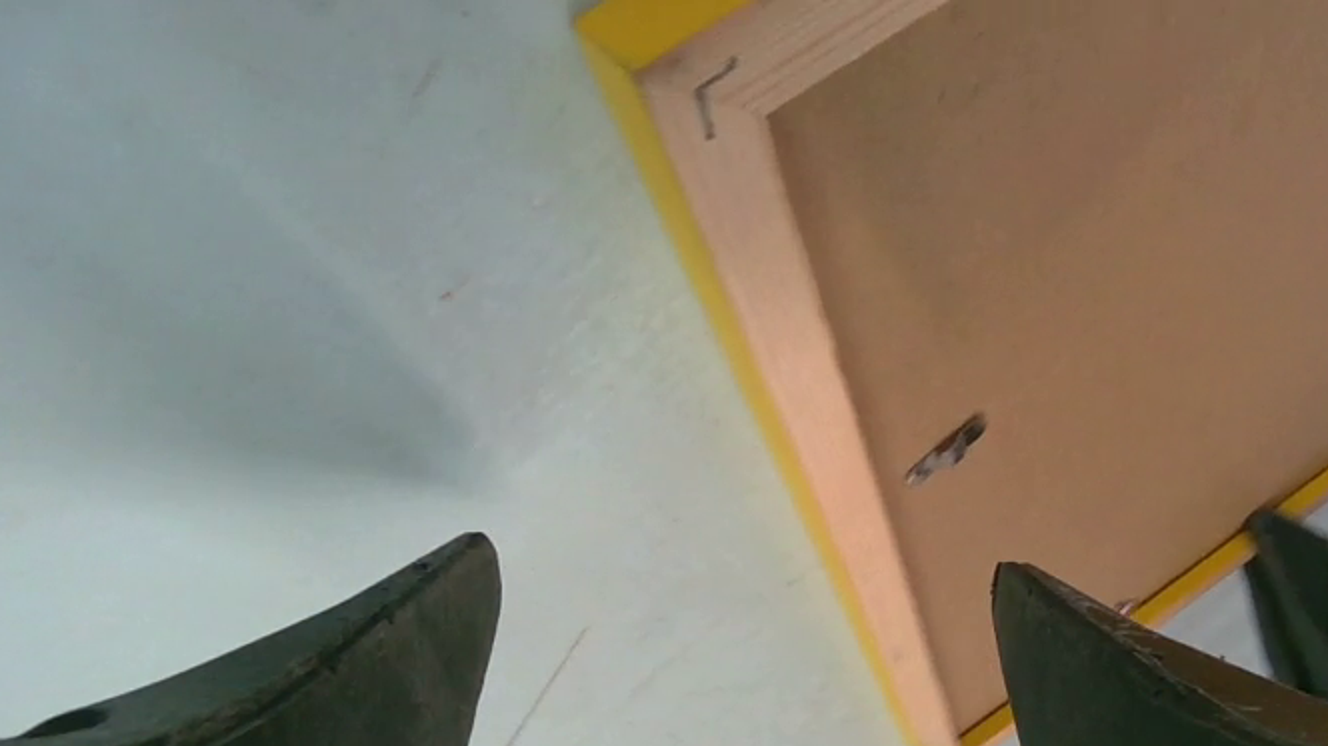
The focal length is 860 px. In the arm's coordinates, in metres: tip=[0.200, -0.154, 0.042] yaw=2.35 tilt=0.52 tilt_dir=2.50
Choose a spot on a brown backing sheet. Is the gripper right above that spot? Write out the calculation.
Brown backing sheet: pixel (1185, 219)
Going straight down, the gripper lands at: (647, 454)
Gap right in the picture: about 0.145 m
Gap up in the picture: about 0.013 m
Picture right, in the arm's axes = (cos(yaw), sin(yaw)) = (cos(2.35), sin(2.35)) = (-0.703, 0.711)
Picture up, in the arm's axes = (-sin(yaw), cos(yaw)) = (-0.711, -0.703)
Move = gap right * picture right + gap up * picture up = 0.145 * (-0.703, 0.711) + 0.013 * (-0.711, -0.703) = (-0.111, 0.094) m
Target = tip + move = (0.200, -0.154) + (-0.111, 0.094) = (0.089, -0.060) m
Distance to move = sqrt((-0.111)^2 + 0.094^2) = 0.145 m
Lined up (within 0.02 m)? 0.145 >= 0.02, so no
